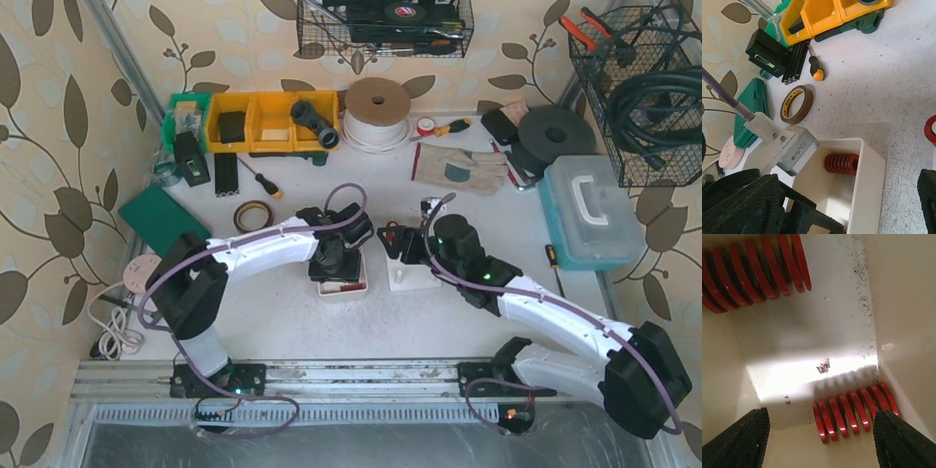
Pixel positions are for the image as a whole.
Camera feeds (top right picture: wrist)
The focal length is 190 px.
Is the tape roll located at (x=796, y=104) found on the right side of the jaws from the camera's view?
No

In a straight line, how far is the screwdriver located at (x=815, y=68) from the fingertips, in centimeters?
37.7 cm

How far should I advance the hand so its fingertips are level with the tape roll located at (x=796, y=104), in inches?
14.3 in

